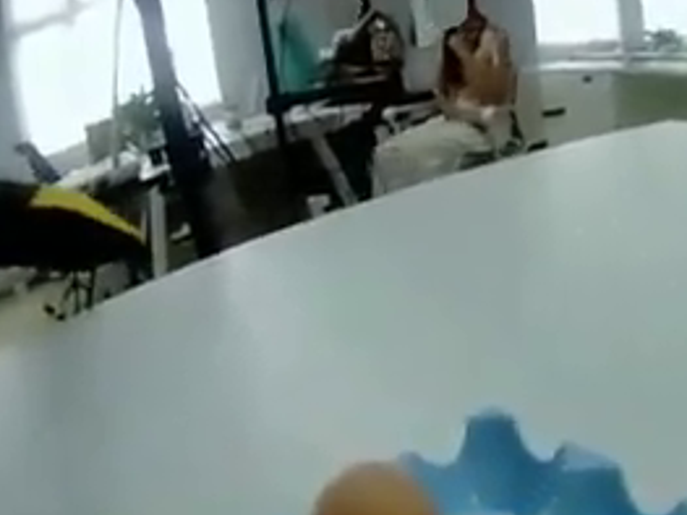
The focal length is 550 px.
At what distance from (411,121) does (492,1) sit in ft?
7.102

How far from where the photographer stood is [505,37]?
1.978 metres

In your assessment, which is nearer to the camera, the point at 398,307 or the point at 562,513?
the point at 562,513

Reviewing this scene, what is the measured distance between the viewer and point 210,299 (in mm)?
461

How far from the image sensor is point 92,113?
3.802 m

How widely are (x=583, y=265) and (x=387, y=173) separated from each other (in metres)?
1.765

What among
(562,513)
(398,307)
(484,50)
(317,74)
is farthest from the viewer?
(484,50)

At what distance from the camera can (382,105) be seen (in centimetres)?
237.4

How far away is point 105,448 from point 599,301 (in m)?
0.311

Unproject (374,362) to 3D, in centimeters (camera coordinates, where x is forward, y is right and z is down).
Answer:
(30.5, 1.7, 5.9)

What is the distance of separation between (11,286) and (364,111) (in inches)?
133.69

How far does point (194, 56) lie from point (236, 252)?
4.208m

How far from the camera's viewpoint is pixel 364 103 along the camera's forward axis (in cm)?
230.6

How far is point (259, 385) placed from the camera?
0.311m

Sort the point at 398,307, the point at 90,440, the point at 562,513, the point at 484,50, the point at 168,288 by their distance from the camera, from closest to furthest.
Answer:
1. the point at 562,513
2. the point at 90,440
3. the point at 398,307
4. the point at 168,288
5. the point at 484,50

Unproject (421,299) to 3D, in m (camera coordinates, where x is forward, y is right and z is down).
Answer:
(0.371, 0.053, 0.029)

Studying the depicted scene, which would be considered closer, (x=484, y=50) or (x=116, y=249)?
(x=116, y=249)

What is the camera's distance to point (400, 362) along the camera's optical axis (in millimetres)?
301

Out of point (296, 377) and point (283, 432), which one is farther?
point (296, 377)

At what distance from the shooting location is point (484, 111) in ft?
6.677

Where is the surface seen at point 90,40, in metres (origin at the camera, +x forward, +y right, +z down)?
(3.672, -2.020, -1.658)

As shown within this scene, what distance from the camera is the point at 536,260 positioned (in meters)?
0.393

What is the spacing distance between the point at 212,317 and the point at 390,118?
2120 millimetres
